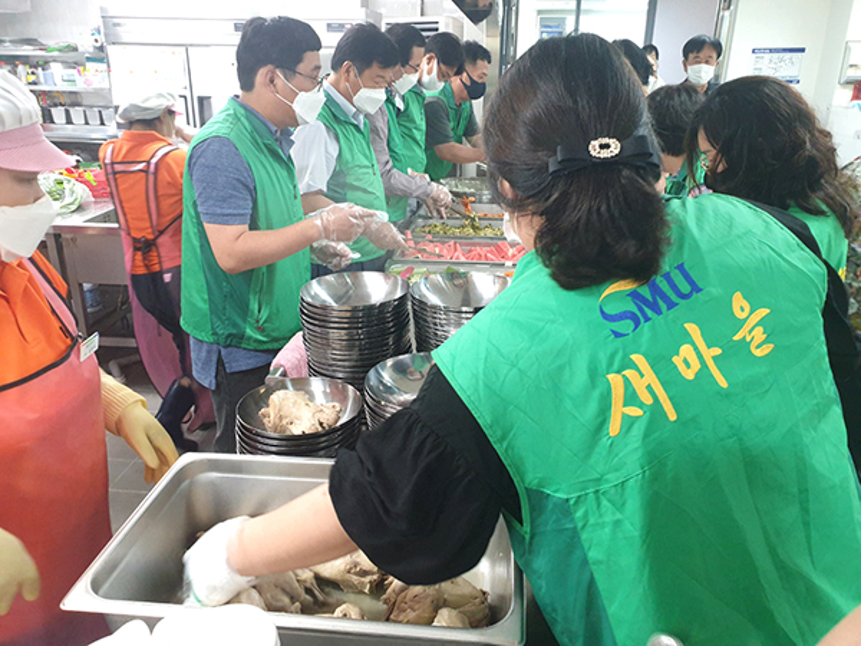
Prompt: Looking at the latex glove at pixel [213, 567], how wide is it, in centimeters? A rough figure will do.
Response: roughly 10cm

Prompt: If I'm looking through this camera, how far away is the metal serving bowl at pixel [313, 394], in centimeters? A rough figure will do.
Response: roughly 154cm

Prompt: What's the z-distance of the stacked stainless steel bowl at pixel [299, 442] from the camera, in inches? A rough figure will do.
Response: roughly 53in

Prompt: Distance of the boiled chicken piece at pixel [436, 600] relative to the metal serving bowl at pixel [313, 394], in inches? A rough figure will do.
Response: roughly 19in

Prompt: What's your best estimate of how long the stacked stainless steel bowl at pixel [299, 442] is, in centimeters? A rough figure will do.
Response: roughly 20cm

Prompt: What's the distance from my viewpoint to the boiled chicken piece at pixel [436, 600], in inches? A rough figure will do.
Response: roughly 48in

